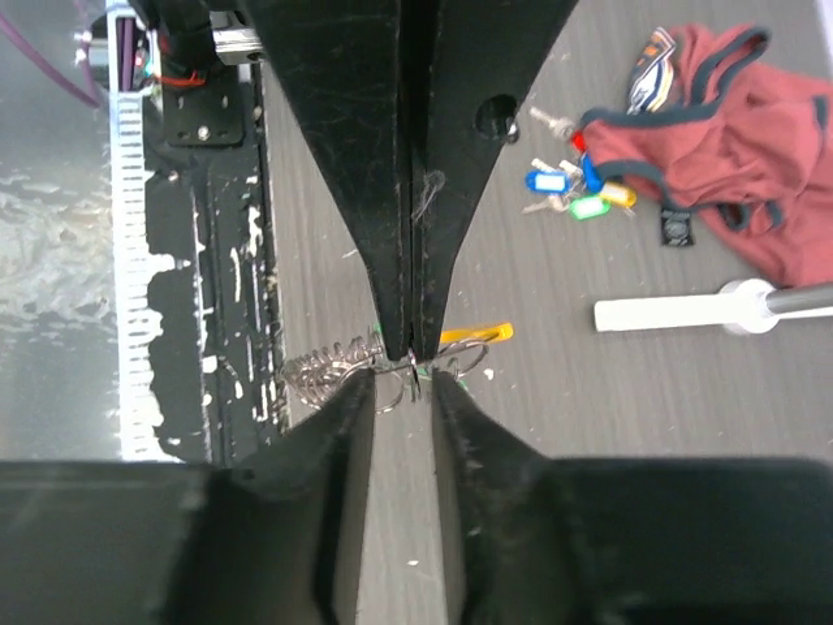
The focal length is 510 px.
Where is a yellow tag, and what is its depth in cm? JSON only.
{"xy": [617, 194], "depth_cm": 54.7}
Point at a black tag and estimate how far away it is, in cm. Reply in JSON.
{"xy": [674, 222], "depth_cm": 55.7}
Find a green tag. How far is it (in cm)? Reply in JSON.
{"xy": [591, 207], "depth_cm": 54.1}
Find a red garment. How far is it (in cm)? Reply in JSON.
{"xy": [742, 152], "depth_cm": 54.2}
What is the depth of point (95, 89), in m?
0.469
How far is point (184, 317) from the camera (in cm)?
45.0
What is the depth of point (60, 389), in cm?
42.2
